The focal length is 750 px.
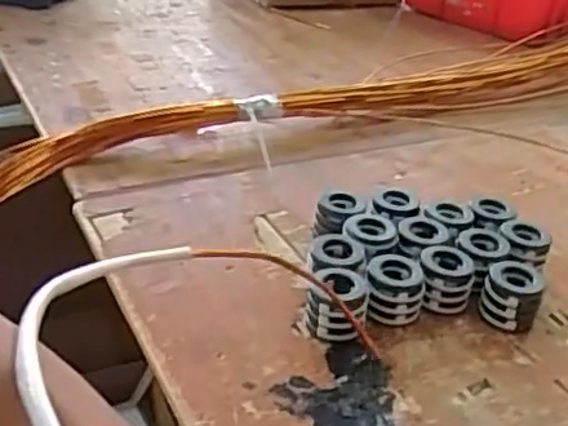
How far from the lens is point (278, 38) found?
131.6 centimetres

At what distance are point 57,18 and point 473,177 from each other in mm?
805

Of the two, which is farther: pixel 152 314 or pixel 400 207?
pixel 400 207

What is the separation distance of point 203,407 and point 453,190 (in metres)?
0.437

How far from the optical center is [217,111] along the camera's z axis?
2.948 ft

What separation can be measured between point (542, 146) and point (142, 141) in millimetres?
511

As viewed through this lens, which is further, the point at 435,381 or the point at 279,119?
the point at 279,119

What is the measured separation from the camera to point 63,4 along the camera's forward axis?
1.352 m

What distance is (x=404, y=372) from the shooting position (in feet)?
1.939

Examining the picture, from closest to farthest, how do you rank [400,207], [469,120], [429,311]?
[429,311] → [400,207] → [469,120]

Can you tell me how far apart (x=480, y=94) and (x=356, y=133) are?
0.256 metres

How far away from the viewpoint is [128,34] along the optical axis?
4.074ft

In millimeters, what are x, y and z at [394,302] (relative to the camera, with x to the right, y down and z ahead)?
(91, 74, 623)

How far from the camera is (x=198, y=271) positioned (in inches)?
26.96

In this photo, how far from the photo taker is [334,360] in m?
0.596

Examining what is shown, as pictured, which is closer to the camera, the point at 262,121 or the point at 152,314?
the point at 152,314

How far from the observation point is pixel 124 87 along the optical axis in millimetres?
1048

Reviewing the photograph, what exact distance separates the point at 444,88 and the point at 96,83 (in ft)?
1.650

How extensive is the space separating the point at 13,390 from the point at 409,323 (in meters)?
0.415

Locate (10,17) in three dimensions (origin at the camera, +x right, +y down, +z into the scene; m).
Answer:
(-0.480, -0.344, 1.298)

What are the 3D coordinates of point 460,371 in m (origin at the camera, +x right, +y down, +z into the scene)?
(0.140, 0.125, 0.600)

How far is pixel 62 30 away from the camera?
49.83 inches

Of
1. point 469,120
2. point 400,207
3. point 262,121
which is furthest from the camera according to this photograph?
point 469,120
